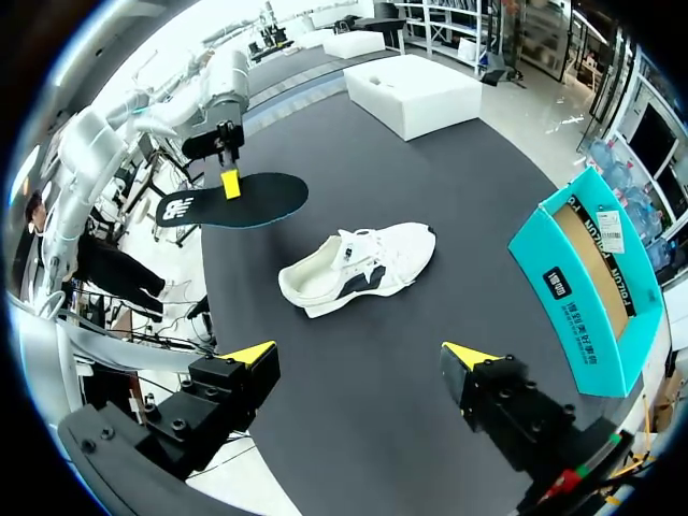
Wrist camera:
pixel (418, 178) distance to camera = 50cm
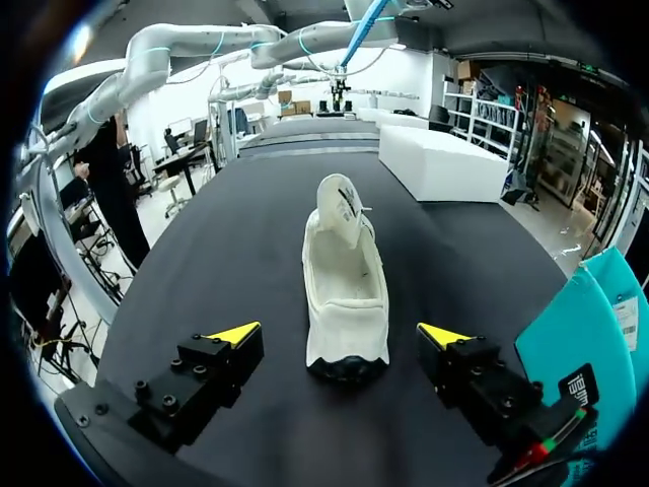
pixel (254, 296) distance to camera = 29cm
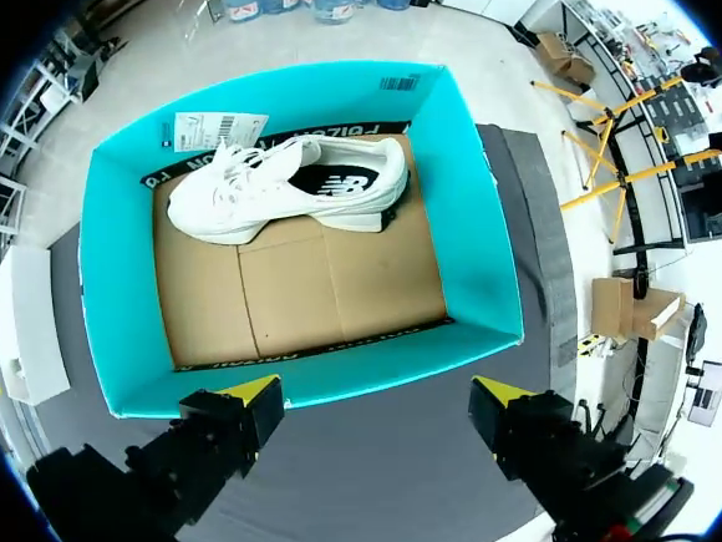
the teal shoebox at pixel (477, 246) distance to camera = 23cm
